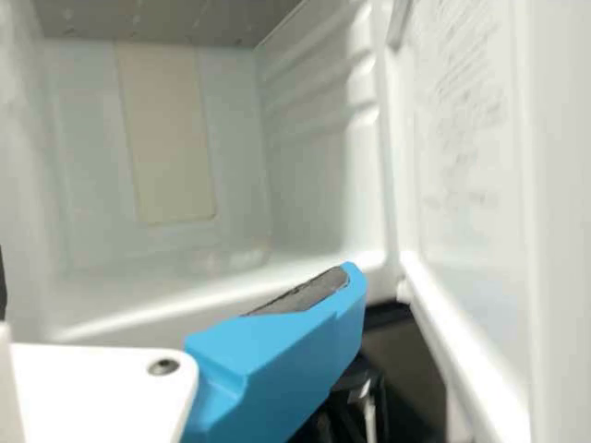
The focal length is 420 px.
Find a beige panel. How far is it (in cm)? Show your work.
Pixel: (167, 138)
Opposite edges: (155, 45), (178, 222)
Span in the image = √((178 - 155)² + (222 - 45)²) = 178 px
True span ≈ 22.4 cm
Depth = focal length × true span / span in the image = 420 × 22.4 / 178 = 52.9 cm
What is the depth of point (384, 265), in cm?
36.8
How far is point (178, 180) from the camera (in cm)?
54.9
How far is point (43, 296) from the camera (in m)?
0.275
